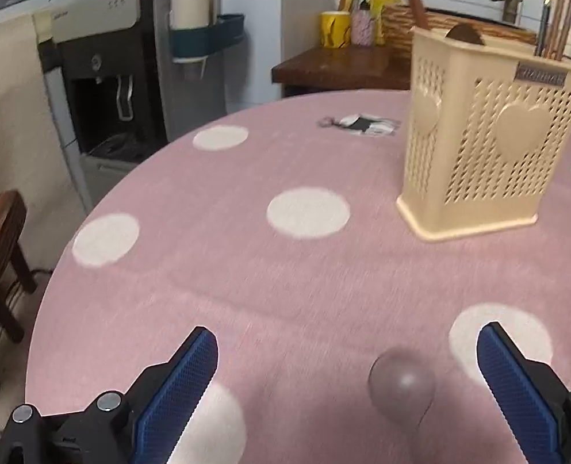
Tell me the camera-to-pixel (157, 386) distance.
80 millimetres
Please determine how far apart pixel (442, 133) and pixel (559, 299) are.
152 millimetres
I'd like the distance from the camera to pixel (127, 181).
358 millimetres
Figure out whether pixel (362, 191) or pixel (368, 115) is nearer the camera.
pixel (362, 191)
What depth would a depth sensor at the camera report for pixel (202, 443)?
156 millimetres
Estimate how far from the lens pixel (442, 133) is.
205 millimetres
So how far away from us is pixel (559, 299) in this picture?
198 millimetres
